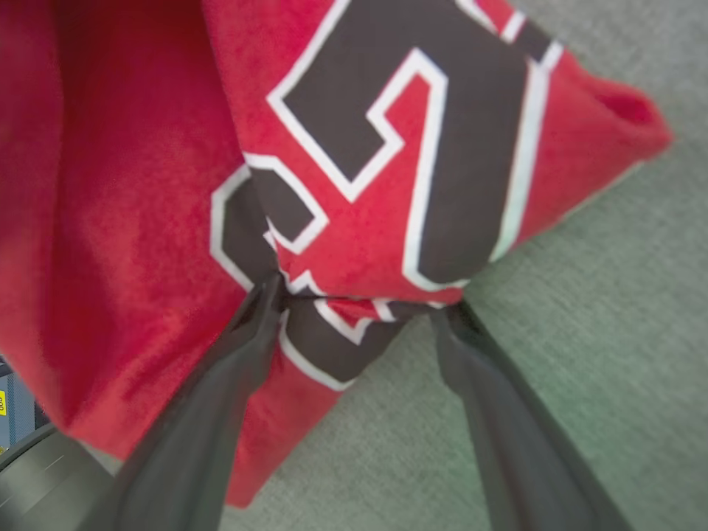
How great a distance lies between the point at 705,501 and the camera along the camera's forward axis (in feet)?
0.24

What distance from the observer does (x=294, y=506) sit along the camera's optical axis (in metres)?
0.10

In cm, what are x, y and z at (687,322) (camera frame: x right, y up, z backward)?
(6.3, -1.1, -6.7)

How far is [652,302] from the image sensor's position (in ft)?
0.22

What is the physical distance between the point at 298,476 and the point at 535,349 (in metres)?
0.07

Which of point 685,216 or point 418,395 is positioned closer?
point 685,216

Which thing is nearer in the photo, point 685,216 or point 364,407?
point 685,216

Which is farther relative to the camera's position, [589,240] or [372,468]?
[372,468]

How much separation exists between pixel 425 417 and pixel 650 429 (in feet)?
0.15

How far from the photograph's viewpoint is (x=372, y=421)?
0.291 ft

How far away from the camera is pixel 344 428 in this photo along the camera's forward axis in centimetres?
9.2

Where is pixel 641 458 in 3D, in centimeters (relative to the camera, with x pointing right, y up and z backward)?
(6.1, -4.1, -7.4)

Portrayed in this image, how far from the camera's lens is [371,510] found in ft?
0.32

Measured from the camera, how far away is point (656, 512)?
77mm

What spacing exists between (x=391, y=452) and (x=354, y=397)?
0.02 metres

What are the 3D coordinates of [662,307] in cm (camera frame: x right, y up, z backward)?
(5.9, -0.8, -6.7)

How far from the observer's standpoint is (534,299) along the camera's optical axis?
72mm

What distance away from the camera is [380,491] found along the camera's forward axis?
0.307 feet

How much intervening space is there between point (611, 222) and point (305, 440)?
8.8 cm
